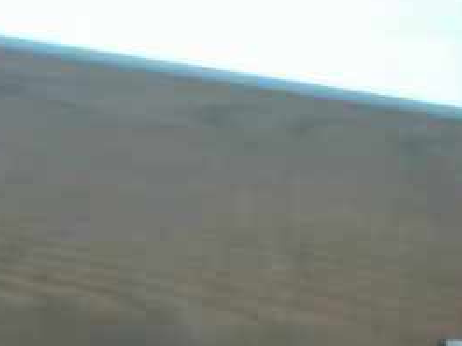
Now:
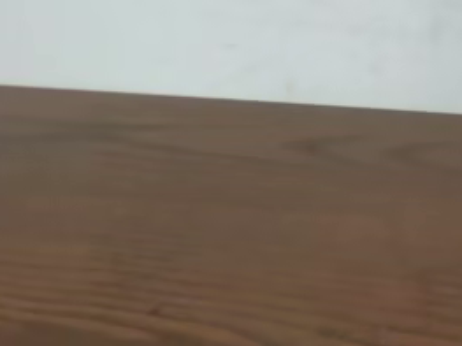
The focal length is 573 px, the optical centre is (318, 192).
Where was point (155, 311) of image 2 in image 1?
[42, 276]
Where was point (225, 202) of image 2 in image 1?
[119, 167]
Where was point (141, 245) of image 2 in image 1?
[29, 207]
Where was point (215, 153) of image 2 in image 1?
[111, 114]
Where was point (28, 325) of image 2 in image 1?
out of view
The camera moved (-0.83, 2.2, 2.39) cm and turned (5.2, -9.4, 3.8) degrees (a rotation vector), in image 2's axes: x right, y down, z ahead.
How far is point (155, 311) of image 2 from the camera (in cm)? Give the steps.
In image 1: (42, 276)
Lens distortion: small
With the camera's turn undone = (42, 276) rotated by (-5.2, 9.4, -3.8) degrees = (154, 338)
Shift in y = 338 - 311 = 27 px
Pixels from centre = 338 - 192 = 146 px
Depth = (focal length * move down - pixels from centre * move ahead) / shift = (573 * 2.2 - 146 * 2.39) / 27 = (1260.6 - 348.94) / 27 = 911.66 / 27 = 33.8 cm
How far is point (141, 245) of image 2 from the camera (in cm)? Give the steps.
In image 1: (29, 207)
Lens distortion: small
With the camera's turn undone = (29, 207) rotated by (-5.2, 9.4, -3.8) degrees = (140, 272)
Shift in y = 272 - 245 = 27 px
Pixels from centre = 272 - 192 = 80 px
Depth = (focal length * move down - pixels from centre * move ahead) / shift = (573 * 2.2 - 80 * 2.39) / 27 = (1260.6 - 191.2) / 27 = 1069.4 / 27 = 39.6 cm
